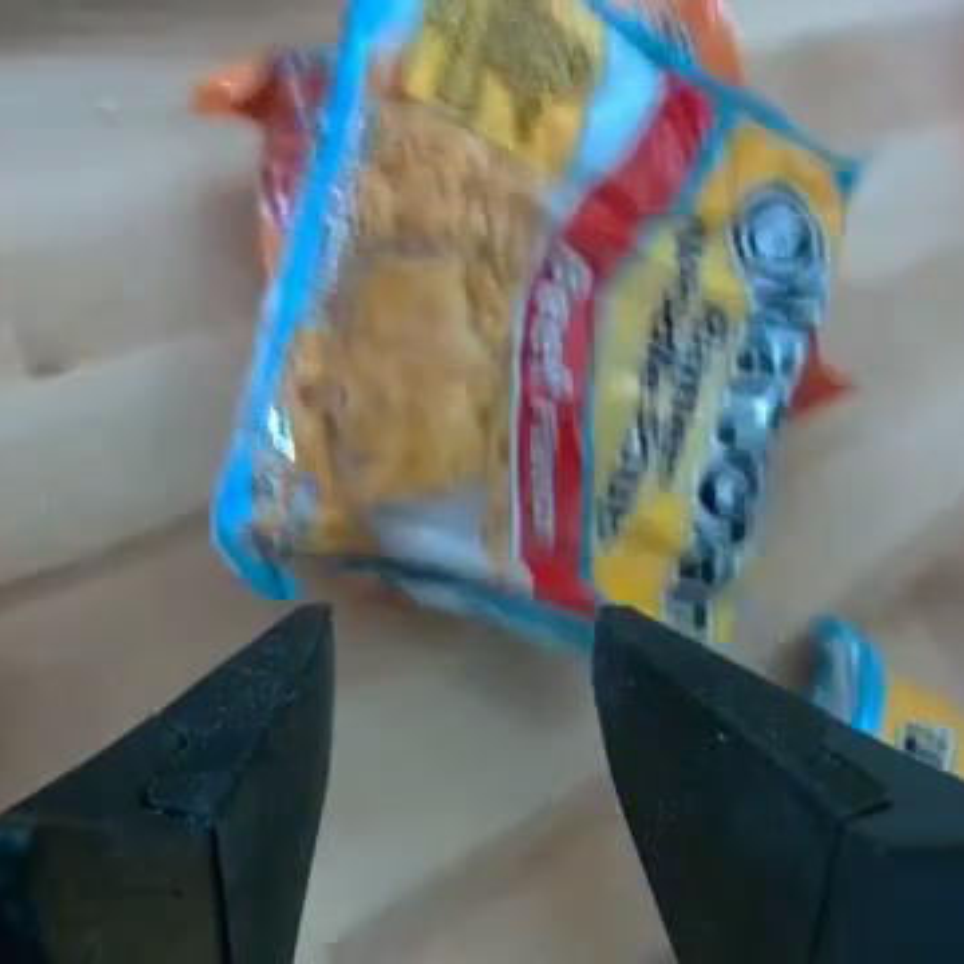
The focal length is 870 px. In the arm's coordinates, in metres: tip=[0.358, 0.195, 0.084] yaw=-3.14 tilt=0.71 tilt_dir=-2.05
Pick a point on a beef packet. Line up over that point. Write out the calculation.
Beef packet: pixel (544, 306)
Spot straight below the gripper: (287, 679)
Offset right in the picture: about 0.026 m
Offset up in the picture: about 0.060 m
Picture right, in the arm's axes = (cos(yaw), sin(yaw)) = (cos(-3.14), sin(-3.14)) = (-1.000, -0.002)
Picture up, in the arm's axes = (-sin(yaw), cos(yaw)) = (0.002, -1.000)
Move = offset right * picture right + offset up * picture up = 0.026 * (-1.000, -0.002) + 0.060 * (0.002, -1.000) = (-0.026, -0.060) m
Target = tip + move = (0.358, 0.195) + (-0.026, -0.060) = (0.332, 0.135) m
Distance to move = sqrt((-0.026)^2 + (-0.060)^2) = 0.065 m
Lined up before the move (within 0.02 m)? 0.065 >= 0.02, so no
